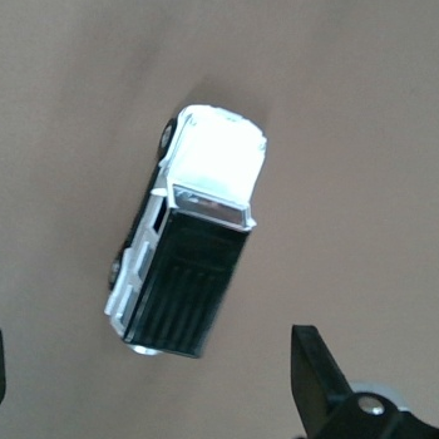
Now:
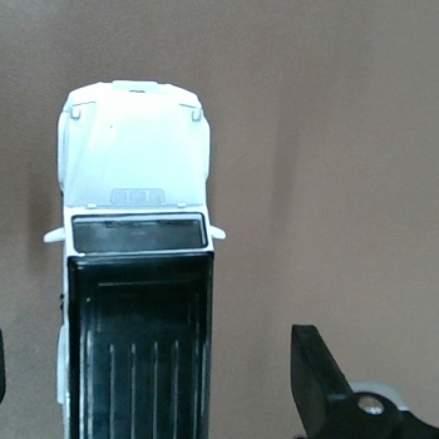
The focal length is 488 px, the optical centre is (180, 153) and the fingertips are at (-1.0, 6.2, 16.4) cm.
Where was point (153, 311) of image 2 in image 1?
[206, 254]
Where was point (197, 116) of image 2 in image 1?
[262, 146]
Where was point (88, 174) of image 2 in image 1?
[188, 163]
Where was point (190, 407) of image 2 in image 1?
[203, 316]
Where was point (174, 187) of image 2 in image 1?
[234, 186]
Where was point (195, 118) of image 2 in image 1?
[260, 147]
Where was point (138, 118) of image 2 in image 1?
[227, 137]
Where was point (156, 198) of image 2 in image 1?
[221, 189]
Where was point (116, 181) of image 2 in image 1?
[203, 172]
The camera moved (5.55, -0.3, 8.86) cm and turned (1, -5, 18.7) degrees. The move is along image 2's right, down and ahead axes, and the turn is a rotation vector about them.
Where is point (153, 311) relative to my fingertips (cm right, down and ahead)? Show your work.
Same point in image 1: (206, 254)
Lens distortion: small
With the camera's turn undone = (206, 254) rotated by (-1, 5, -18.7) degrees = (281, 243)
Parallax in x = 281 - 153 = 128 px
Pixels from centre = 281 - 180 = 101 px
Depth = (focal length · move right - pixels from centre · move ahead) / parallax = (488 · 5.55 - 101 · 8.86) / 128 = (2708.4 - 894.86) / 128 = 1813.54 / 128 = 14.2 cm
Right of the camera = (x - centre x) · depth / focal length = (153 - 180) · 14.2 / 488 = -0.8 cm
Down from the camera = (y - centre y) · depth / focal length = (311 - 153) · 14.2 / 488 = 4.6 cm
Offset = (right, down, depth) - fingertips = (-0.8, 4.6, 14.2) - (-1.0, 6.2, 16.4) = (0.2, -1.6, -2.2) cm
Between the fingers? maybe
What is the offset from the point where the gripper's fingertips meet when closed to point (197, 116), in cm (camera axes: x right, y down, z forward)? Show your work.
Same point in image 1: (262, 146)
Lens distortion: small
With the camera's turn undone = (262, 146) rotated by (-1, 5, -18.7) degrees = (300, 121)
Parallax in x = 300 - 197 = 103 px
Pixels from centre = 300 - 180 = 120 px
Depth = (focal length · move right - pixels from centre · move ahead) / parallax = (488 · 5.55 - 120 · 8.86) / 103 = (2708.4 - 1063.2) / 103 = 1645.2 / 103 = 16.0 cm
Right of the camera = (x - centre x) · depth / focal length = (197 - 180) · 16.0 / 488 = 0.6 cm
Down from the camera = (y - centre y) · depth / focal length = (116 - 153) · 16.0 / 488 = -1.2 cm
Offset = (right, down, depth) - fingertips = (0.6, -1.2, 16.0) - (-1.0, 6.2, 16.4) = (1.6, -7.4, -0.4) cm
Between the fingers? no
